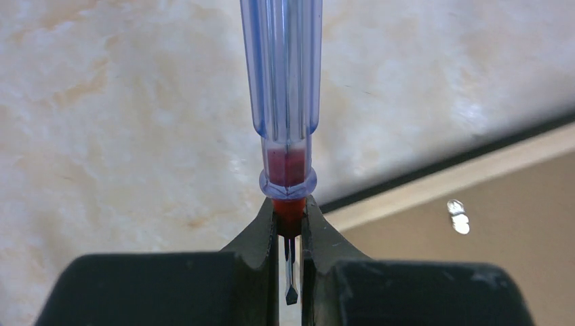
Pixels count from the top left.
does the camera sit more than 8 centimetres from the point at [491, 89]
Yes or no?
yes
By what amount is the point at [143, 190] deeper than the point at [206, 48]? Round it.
3 centimetres
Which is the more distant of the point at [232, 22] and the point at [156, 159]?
the point at [156, 159]
